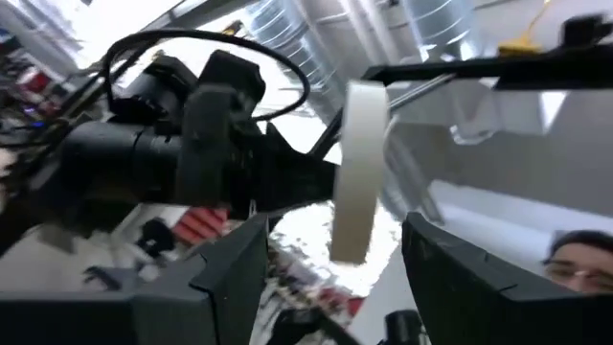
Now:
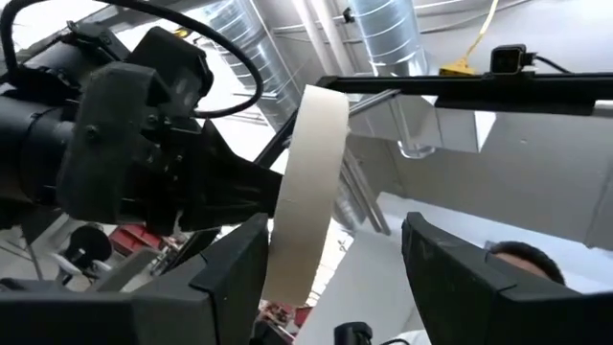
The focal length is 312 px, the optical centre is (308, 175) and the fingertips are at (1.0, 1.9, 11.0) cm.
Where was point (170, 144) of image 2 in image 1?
[242, 144]
